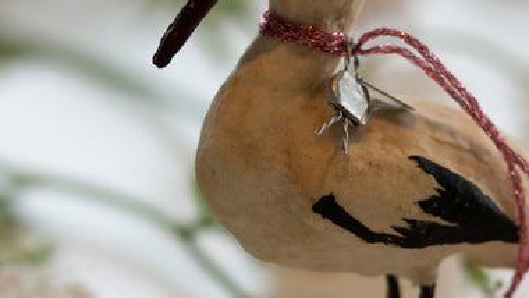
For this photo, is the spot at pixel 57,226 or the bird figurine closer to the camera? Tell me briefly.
That's the bird figurine.

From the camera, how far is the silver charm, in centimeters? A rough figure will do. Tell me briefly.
That's 28 cm.

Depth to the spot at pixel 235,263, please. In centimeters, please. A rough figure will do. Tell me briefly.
The depth is 43 cm.

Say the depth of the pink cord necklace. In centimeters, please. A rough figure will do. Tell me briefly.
The camera is 30 cm from the pink cord necklace.

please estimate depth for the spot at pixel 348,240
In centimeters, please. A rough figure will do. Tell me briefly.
Depth: 28 cm.

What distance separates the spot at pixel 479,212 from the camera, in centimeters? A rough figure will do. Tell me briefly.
That's 29 cm.

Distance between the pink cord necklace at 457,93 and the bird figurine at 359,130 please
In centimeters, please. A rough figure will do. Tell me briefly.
The distance is about 2 cm.

